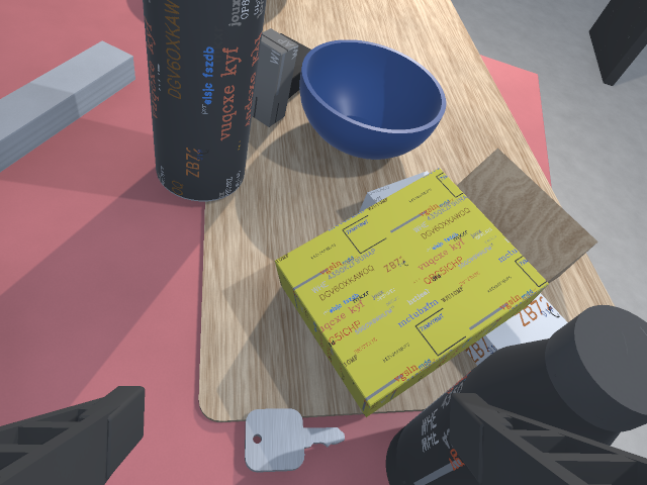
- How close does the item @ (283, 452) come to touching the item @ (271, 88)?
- 19.8 cm
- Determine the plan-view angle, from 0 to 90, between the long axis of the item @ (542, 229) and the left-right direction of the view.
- 56 degrees
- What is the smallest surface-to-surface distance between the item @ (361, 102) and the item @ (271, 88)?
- 0.5 cm
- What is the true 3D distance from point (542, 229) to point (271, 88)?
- 19.6 cm
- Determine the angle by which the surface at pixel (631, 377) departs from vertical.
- 90 degrees
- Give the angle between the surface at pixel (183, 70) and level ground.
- 90 degrees
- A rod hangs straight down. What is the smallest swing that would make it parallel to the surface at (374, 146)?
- 11 degrees
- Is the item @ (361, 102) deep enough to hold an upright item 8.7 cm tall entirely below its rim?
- no
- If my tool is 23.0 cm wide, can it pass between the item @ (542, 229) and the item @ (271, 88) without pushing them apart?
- no
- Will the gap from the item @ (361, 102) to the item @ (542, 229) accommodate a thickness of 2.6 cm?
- yes
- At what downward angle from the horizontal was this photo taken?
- 51 degrees
